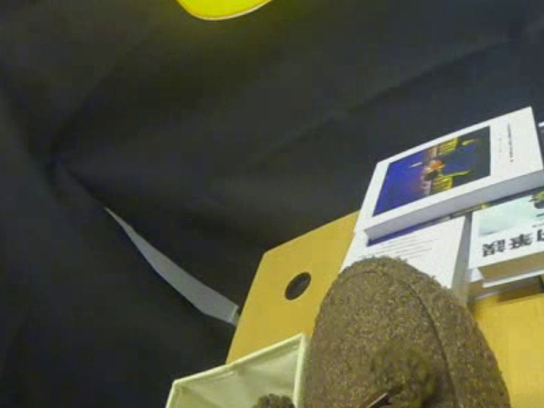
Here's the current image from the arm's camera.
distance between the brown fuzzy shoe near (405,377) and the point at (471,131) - 49.6 cm
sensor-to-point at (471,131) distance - 54.1 cm
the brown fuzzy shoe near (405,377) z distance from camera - 12.8 cm
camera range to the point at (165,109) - 84.2 cm
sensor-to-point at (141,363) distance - 89.5 cm
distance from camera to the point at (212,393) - 41.5 cm
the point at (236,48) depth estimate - 73.6 cm
